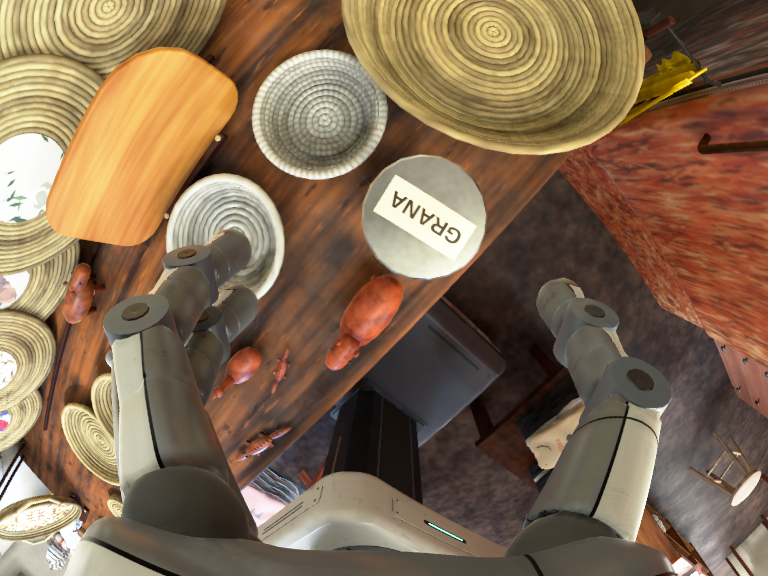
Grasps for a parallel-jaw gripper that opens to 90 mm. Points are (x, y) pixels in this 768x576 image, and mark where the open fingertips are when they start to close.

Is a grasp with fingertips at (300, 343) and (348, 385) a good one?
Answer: No

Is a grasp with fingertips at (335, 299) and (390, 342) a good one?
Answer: Yes

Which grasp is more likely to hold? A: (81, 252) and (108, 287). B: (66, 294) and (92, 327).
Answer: B

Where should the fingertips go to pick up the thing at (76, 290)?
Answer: [[68, 276], [92, 315]]

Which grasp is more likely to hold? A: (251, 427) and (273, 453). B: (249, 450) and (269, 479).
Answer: A

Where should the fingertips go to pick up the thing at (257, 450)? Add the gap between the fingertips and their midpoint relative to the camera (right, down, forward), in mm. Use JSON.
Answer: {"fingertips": [[250, 430], [273, 452]], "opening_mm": 51, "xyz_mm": [-188, 237, 499]}

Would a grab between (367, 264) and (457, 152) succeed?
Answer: Yes

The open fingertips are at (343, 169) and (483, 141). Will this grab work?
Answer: No

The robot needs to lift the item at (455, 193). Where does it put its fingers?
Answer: [[354, 246], [480, 174]]

